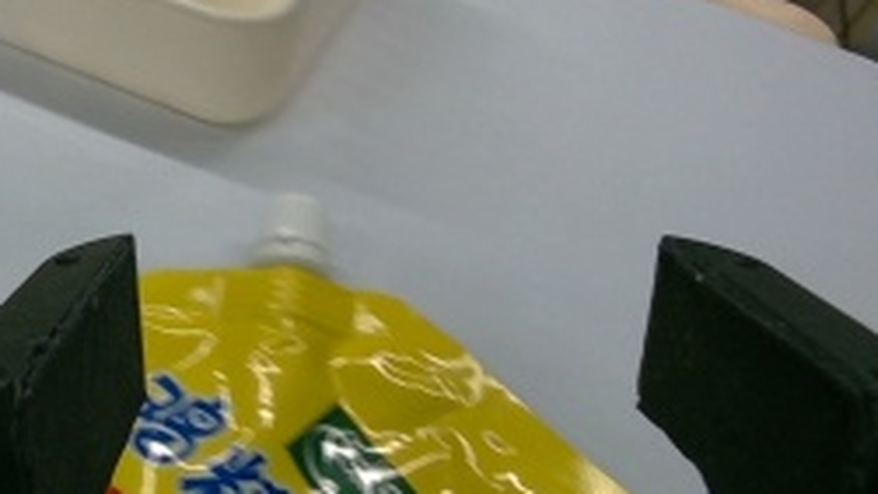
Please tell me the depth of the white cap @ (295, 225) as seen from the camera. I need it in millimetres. 199
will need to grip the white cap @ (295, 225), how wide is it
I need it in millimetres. 16
